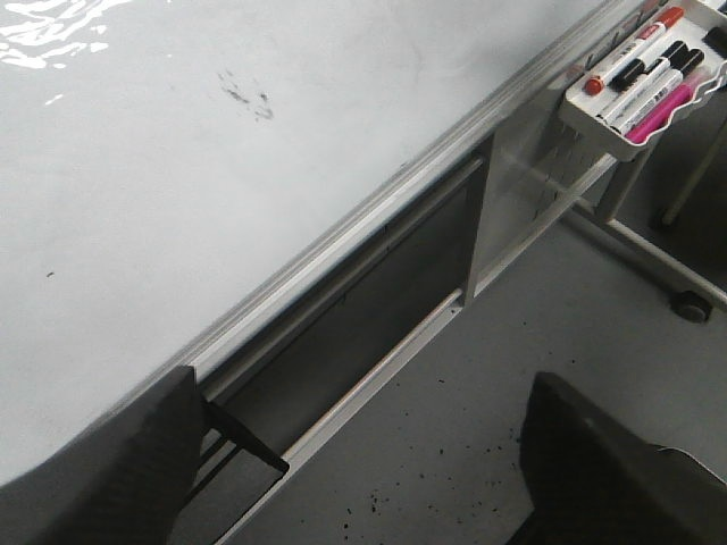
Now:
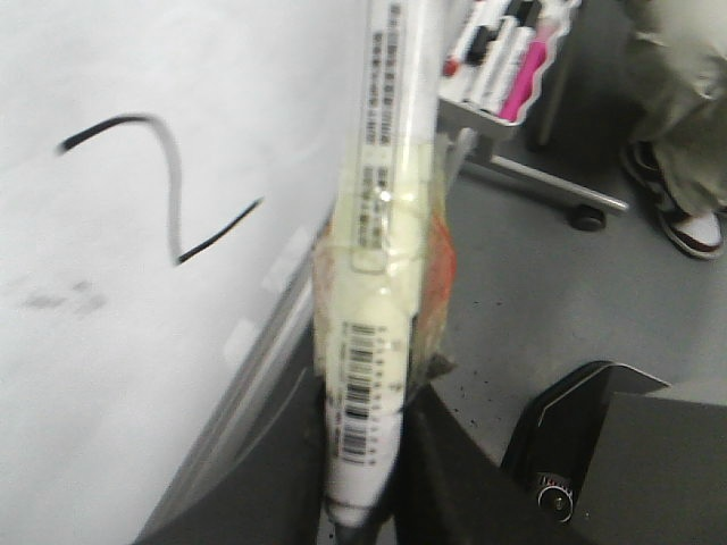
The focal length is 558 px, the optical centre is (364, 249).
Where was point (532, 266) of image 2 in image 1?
[619, 336]
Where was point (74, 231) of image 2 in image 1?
[274, 54]
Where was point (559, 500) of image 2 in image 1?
out of view
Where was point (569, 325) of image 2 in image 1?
[640, 406]
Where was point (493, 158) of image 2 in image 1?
[610, 221]
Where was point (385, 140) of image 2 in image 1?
out of view
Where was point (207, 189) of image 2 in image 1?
[369, 66]
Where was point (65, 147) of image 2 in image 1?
out of view
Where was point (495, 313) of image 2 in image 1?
[566, 369]
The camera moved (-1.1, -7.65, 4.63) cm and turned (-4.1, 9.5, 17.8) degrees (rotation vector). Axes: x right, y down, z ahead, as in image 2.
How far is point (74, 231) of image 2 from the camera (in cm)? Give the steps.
In image 1: (274, 54)
Lens distortion: small
Without the rotation = (274, 54) rotated by (4.1, -9.5, -17.8) degrees = (106, 52)
Shift in y = 52 - 231 = -179 px
Pixels from centre = 52 - 249 = -197 px
Depth = (focal length · move down - pixels from centre · move ahead) / shift = (558 · (-7.65) - (-197) · 4.63) / (-179) = (-4268.7 - (-912.11)) / (-179) = -3356.59 / (-179) = 18.8 cm
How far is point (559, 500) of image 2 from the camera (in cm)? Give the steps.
In image 1: out of view, so can't triangulate
Estimated depth ≈ 82.5 cm
